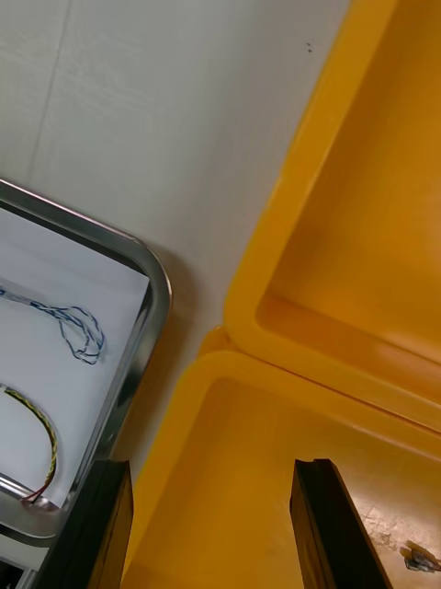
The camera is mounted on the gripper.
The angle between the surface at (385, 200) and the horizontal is 1 degree.
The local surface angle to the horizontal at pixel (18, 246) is 0 degrees.
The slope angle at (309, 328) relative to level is 86 degrees.
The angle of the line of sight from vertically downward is 15 degrees.
